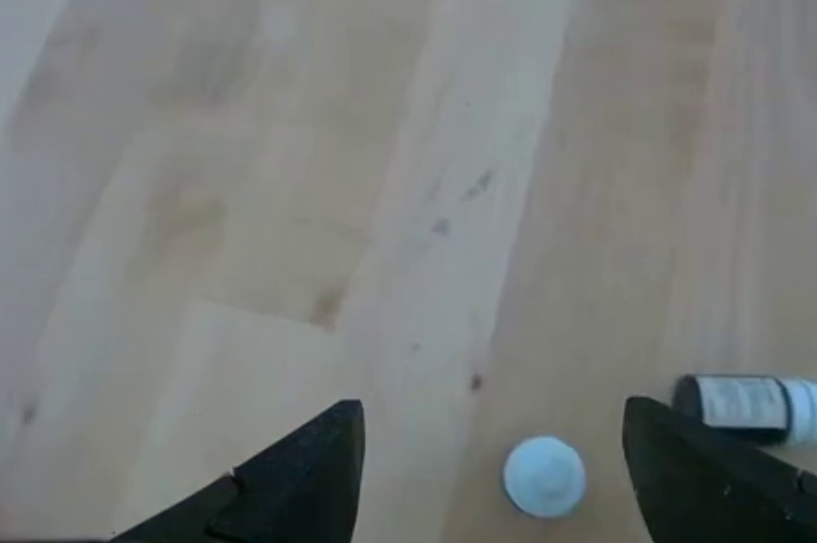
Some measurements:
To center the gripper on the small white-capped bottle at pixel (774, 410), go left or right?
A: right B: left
A

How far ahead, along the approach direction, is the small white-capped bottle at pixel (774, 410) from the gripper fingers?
0.025 metres

